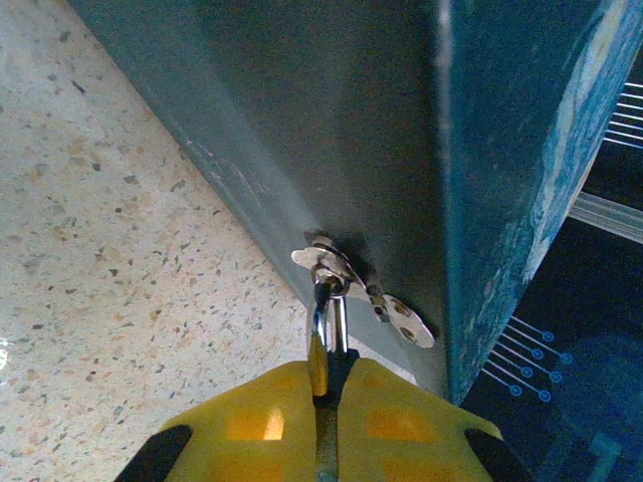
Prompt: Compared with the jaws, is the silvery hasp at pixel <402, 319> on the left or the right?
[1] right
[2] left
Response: [1] right

